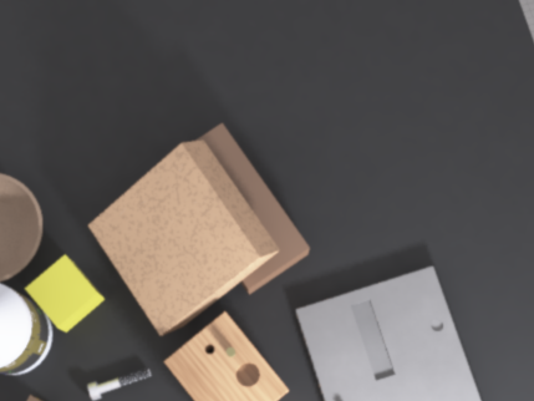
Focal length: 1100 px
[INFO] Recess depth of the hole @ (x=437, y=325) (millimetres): 3
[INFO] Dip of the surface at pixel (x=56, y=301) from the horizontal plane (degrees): 0
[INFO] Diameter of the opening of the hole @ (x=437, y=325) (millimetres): 10
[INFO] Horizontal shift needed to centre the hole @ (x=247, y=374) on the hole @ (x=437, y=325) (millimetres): 170
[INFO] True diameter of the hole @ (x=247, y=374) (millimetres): 20
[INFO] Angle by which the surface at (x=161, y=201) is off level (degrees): 31
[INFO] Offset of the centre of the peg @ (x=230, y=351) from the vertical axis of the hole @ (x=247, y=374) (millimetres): 23
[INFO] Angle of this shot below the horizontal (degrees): 78
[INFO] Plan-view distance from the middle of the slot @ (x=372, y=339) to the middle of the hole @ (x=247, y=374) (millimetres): 113
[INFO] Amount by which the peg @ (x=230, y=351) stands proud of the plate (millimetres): 13
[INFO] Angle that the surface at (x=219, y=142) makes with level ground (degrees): 0
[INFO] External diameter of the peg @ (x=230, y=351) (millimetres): 8
